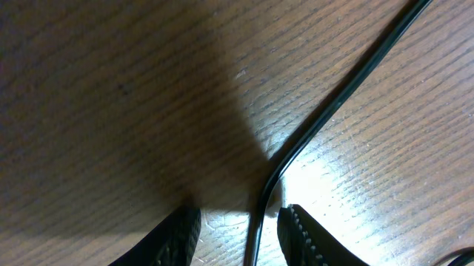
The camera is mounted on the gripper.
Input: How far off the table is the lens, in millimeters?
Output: It's 83 millimeters up.
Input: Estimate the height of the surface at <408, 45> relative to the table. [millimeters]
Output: It's 0 millimeters up.
